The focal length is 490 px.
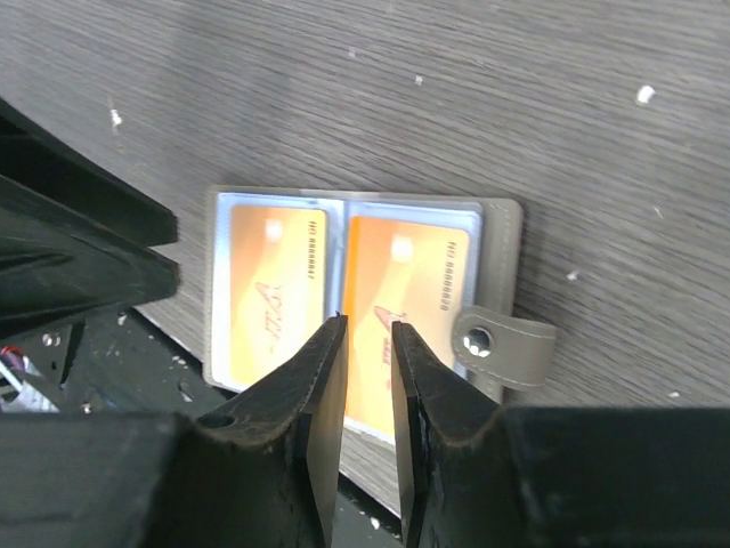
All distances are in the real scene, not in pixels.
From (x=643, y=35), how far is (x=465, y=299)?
10.2 centimetres

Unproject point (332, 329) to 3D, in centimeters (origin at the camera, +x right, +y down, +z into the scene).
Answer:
(-0.9, 1.5, 13.3)

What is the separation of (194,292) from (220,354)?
0.044 m

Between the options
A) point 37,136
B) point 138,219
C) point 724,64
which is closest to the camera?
point 724,64

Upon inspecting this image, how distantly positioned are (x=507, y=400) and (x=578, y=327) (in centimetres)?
3.9

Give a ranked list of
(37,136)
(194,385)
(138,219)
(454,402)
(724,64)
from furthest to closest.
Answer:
1. (194,385)
2. (138,219)
3. (37,136)
4. (724,64)
5. (454,402)

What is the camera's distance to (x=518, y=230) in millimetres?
174

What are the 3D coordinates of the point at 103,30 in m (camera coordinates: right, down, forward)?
(-0.155, -0.144, 0.293)

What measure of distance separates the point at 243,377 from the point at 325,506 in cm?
13.7

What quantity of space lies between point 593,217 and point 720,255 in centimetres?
3.8

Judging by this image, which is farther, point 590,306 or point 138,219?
point 138,219

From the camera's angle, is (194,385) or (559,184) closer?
(559,184)

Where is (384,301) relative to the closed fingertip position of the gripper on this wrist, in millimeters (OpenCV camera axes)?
(8, -6, 44)

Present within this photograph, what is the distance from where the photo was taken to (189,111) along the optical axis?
10.26 inches

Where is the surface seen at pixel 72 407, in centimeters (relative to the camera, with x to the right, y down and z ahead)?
(-19.7, 8.9, 33.3)

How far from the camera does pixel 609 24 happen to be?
0.158 metres

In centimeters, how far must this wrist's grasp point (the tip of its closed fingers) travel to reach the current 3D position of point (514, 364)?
5.2

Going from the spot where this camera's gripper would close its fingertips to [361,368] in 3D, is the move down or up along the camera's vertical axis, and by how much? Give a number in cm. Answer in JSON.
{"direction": "down", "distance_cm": 2.1}

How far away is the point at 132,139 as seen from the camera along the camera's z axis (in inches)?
11.31

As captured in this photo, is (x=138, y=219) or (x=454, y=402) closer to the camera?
(x=454, y=402)

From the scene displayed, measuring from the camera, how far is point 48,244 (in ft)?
0.496

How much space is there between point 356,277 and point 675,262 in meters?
0.112

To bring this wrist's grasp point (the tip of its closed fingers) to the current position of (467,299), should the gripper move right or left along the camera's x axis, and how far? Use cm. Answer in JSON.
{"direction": "right", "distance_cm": 3.7}

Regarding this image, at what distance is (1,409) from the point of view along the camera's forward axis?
386 millimetres

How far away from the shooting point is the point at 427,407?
0.267 feet

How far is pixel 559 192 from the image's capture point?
170 mm

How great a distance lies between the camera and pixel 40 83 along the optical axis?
33.4 centimetres
